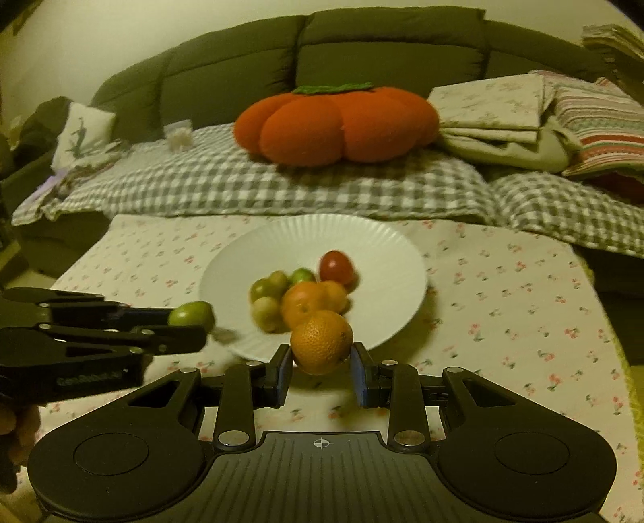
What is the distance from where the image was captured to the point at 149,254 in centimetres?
39.9

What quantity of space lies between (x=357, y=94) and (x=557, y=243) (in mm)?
367

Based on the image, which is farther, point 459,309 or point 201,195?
point 201,195

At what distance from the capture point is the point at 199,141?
728 millimetres

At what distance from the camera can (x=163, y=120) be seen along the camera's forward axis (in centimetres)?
94.7

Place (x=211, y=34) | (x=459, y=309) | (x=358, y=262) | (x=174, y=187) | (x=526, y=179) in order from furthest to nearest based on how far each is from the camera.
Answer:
(x=211, y=34) > (x=174, y=187) > (x=526, y=179) > (x=358, y=262) > (x=459, y=309)

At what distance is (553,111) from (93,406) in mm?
854

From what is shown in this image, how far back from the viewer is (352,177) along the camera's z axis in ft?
1.395

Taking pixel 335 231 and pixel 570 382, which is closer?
pixel 570 382

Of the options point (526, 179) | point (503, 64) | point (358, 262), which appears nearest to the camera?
point (358, 262)

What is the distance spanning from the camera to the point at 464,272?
0.311 metres

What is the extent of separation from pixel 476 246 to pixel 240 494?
36.5 centimetres

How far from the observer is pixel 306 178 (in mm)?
435

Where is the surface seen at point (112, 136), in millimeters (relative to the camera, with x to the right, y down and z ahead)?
(-902, -608, 948)

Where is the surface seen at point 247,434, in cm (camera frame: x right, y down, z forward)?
(-1.7, 3.5, 5.9)

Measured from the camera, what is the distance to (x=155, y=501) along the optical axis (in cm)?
3.4

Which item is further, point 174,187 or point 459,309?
point 174,187

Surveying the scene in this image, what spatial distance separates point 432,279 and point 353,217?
0.113 meters

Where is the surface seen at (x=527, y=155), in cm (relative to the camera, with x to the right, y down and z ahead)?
(36.2, -21.8, 40.9)

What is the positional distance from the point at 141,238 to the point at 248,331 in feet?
1.116

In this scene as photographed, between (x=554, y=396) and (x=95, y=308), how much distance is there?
0.355m

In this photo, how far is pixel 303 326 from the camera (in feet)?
0.457

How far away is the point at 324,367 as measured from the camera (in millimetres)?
136
